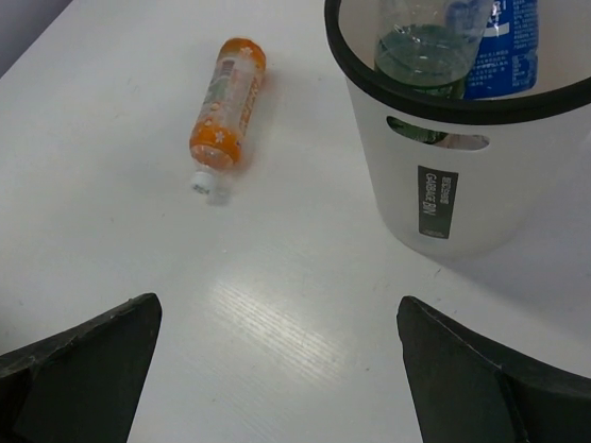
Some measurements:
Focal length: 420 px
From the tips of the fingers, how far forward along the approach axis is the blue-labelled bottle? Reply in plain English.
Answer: The approach depth from the fingertips to the blue-labelled bottle is about 21.2cm.
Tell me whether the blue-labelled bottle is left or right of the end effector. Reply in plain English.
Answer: From the hand's current position, the blue-labelled bottle is to the right.
